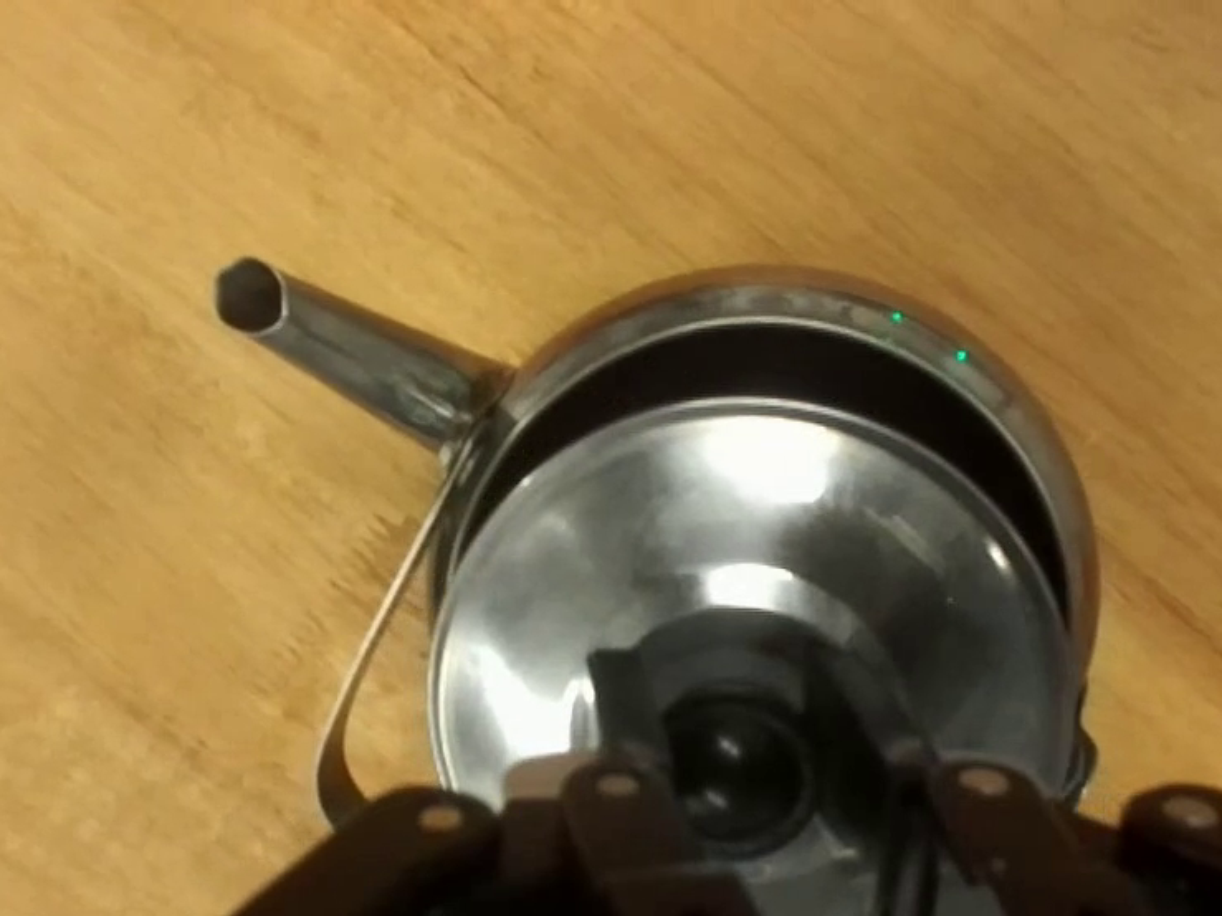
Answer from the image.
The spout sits 20.7cm from the camera.
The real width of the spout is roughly 1.4cm.
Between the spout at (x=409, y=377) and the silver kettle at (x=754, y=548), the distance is 6.9cm.
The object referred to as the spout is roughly 4.7cm long.
